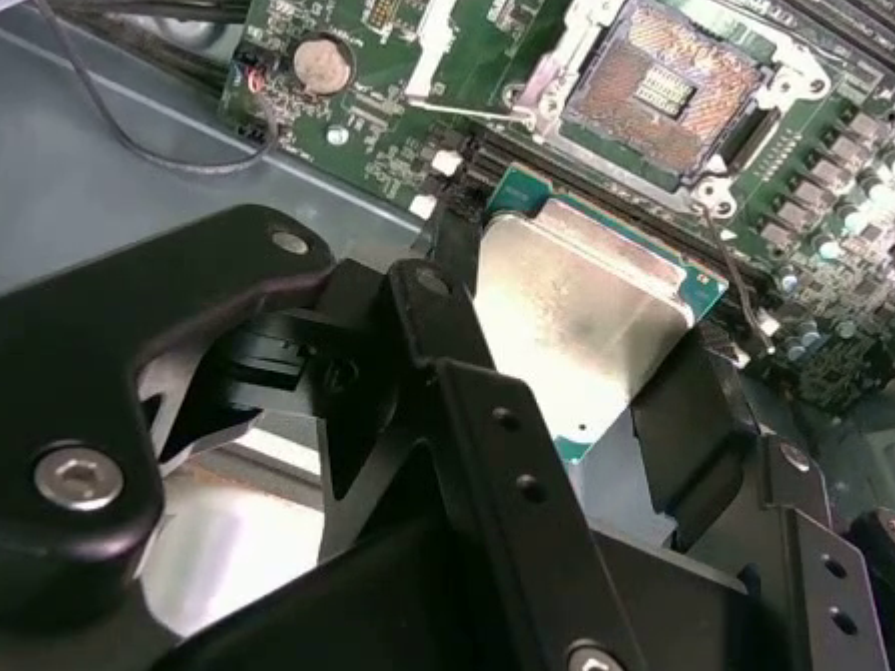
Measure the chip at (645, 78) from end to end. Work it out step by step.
Actual size ≈ 5.6 cm
Edges: (598, 53), (730, 125)
Size in pixels = √((730 - 598)² + (125 - 53)²) = 150 px
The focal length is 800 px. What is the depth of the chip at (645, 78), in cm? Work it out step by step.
Depth = focal length · actual size / size in pixels = 800 · 5.6 / 150 = 29.9 cm
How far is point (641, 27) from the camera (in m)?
0.27
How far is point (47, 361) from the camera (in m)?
0.07
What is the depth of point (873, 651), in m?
0.08
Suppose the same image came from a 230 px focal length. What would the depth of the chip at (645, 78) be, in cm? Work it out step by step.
Depth = focal length · actual size / size in pixels = 230 · 5.6 / 150 = 8.6 cm
